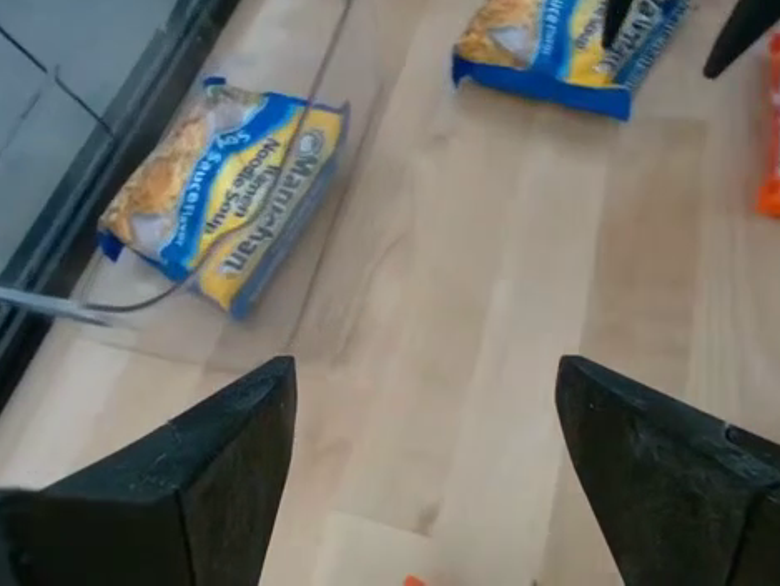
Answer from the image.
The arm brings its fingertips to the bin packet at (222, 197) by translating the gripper 10 cm to the left, 0 cm up and 20 cm forward.
